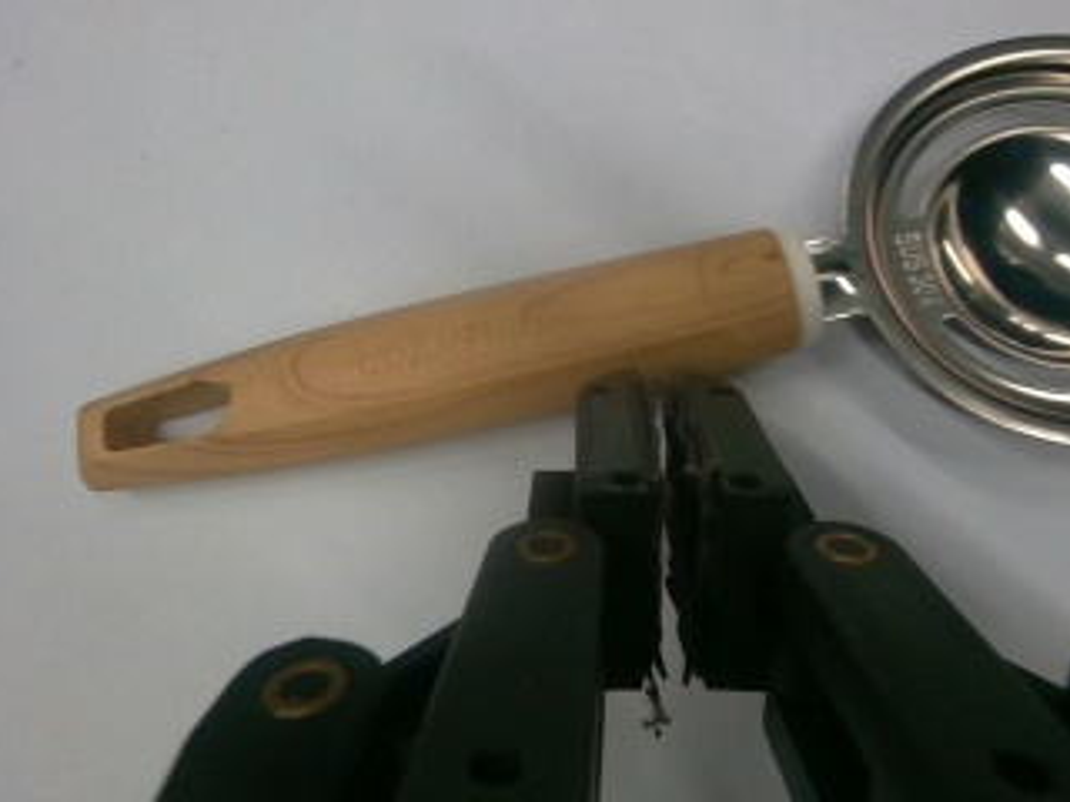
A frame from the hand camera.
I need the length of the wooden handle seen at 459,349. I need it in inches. 4.7
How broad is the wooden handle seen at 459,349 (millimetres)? 21
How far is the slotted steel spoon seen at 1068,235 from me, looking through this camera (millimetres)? 122
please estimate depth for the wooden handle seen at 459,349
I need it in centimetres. 11.2
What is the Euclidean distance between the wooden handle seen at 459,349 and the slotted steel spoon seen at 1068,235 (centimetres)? 10.4
